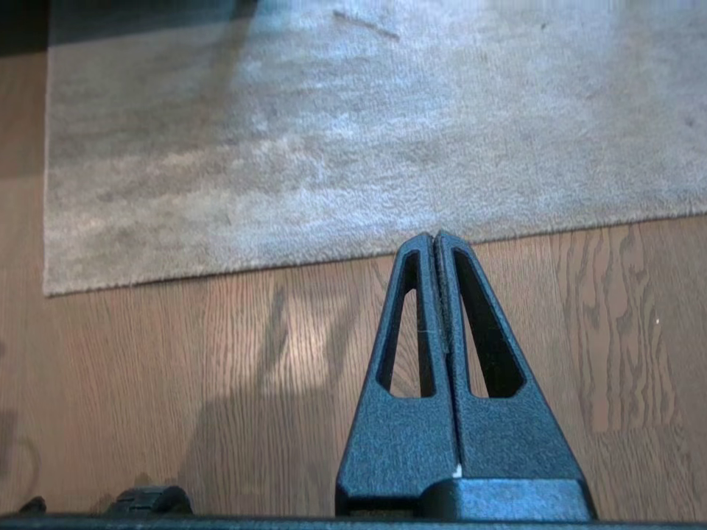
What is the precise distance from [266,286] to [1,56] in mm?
587

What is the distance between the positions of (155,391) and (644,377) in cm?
65.8

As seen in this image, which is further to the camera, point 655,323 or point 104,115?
point 104,115

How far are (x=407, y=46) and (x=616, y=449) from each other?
636 millimetres

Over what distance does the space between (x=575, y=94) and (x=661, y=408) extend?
1.473ft

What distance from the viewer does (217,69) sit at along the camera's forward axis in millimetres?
749

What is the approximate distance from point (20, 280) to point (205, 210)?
291mm

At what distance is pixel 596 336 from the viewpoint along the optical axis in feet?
1.98

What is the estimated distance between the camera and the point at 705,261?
0.60m

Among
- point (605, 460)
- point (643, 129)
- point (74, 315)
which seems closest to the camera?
point (605, 460)

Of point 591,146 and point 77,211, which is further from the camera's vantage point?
point 77,211

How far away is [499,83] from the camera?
26.96 inches

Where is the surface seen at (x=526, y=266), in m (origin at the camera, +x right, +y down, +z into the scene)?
(0.237, 0.003, 0.633)

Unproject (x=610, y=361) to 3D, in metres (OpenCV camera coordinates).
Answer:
(0.337, 0.127, 0.595)

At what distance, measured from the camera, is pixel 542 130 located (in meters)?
0.66

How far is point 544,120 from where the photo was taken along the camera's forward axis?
2.181ft

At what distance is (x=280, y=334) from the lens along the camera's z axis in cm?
66.7

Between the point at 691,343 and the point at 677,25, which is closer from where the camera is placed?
the point at 691,343

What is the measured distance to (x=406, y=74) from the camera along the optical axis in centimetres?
70.7

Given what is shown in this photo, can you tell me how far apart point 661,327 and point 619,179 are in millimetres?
210

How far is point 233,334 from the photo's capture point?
677 mm

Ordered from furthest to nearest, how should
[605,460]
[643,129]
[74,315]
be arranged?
[74,315], [643,129], [605,460]

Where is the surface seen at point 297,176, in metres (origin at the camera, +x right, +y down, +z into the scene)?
(-0.080, -0.127, 0.699)
